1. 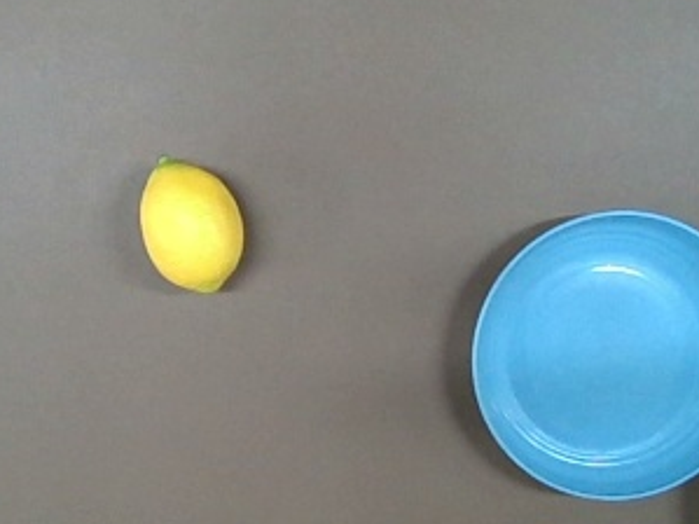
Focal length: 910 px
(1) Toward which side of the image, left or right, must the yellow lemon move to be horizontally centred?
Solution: right
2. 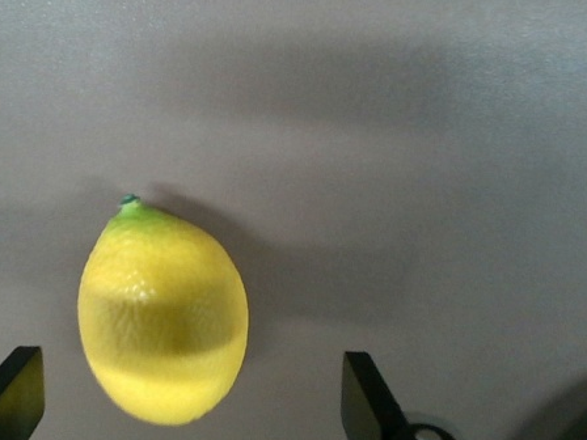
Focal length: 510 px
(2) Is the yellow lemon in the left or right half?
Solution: left
